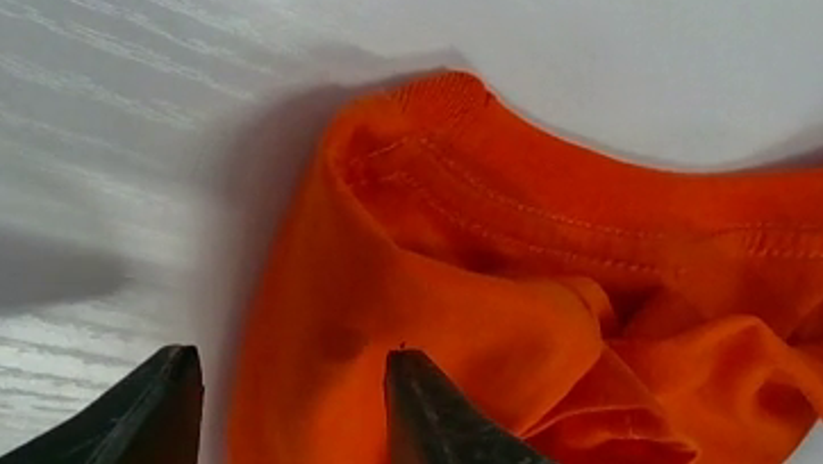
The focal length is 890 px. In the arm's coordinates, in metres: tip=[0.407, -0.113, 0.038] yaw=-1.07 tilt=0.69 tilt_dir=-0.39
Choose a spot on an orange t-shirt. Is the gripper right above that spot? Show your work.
Orange t-shirt: pixel (660, 324)
Where the gripper would land: (222, 302)
Offset right in the picture ~ 0.108 m
Offset up in the picture ~ -0.030 m
Picture right, in the arm's axes = (cos(yaw), sin(yaw)) = (cos(-1.07), sin(-1.07)) = (0.480, -0.877)
Picture up, in the arm's axes = (-sin(yaw), cos(yaw)) = (0.877, 0.480)
Move = offset right * picture right + offset up * picture up = 0.108 * (0.480, -0.877) + (-0.030) * (0.877, 0.480) = (0.026, -0.109) m
Goal = tip + move = (0.407, -0.113) + (0.026, -0.109) = (0.433, -0.222) m
Length of the move = sqrt(0.026**2 + (-0.109)**2) = 0.112 m
Lined up (within 0.02 m)? 0.112 >= 0.02, so no
